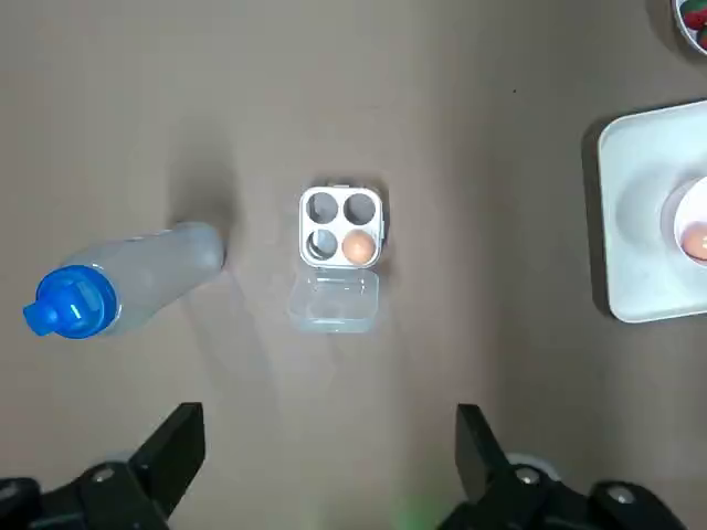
Prompt: What lateral correction lines the TCP up with the brown egg @ x=359, y=245?
Response: Right: 0.3 inches.

Prompt: on the wrist cam picture how far up or down is the egg carton @ x=333, y=210 from where the fingers aim
A) down: 3.1 inches
B) up: 3.1 inches
Response: B)

Prompt: On the wrist camera, does the arm need to shift up or down to be pointed dead at the brown egg @ x=359, y=245?
A) up
B) down
Response: A)

Prompt: How far in front of the tool tip does the egg carton @ x=333, y=210 sit along the approach axis, ignoring sideways offset?
A) 16.1 inches
B) 9.4 inches
C) 3.2 inches
D) 5.5 inches
Response: A)

Prompt: Let me know the depth of the brown egg @ x=359, y=245.
A) 10.5 inches
B) 21.0 inches
C) 41.8 inches
D) 5.3 inches
Response: B)

